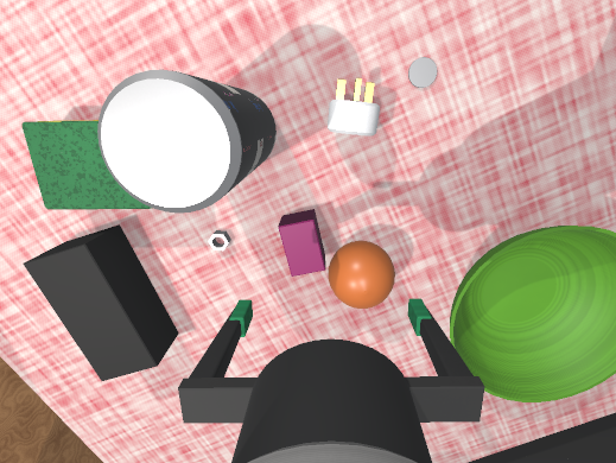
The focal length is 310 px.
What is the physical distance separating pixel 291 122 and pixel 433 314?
231mm

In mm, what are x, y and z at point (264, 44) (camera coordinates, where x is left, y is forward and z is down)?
(33, 231, -144)

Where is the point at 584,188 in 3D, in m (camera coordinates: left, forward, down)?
(-0.247, 0.258, -0.038)

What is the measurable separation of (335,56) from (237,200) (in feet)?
0.473

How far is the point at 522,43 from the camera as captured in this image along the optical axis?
220 millimetres

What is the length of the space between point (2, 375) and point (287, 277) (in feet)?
1.595

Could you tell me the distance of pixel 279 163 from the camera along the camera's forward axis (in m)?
0.265

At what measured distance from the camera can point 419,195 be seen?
0.269 metres

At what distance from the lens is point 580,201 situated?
26.3cm

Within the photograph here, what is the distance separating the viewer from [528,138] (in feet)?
0.805

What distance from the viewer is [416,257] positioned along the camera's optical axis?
0.955 feet

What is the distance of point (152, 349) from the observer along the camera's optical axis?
294 mm

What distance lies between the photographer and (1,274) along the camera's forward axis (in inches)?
12.54

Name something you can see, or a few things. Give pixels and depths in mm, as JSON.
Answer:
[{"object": "block", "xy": [302, 242], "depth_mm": 258}, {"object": "coin", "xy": [423, 73], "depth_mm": 230}, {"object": "ball", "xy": [361, 274], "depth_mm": 240}, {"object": "nut", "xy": [216, 243], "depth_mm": 292}, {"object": "plug", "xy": [354, 112], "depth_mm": 210}, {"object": "sponge", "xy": [74, 166], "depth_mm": 238}]
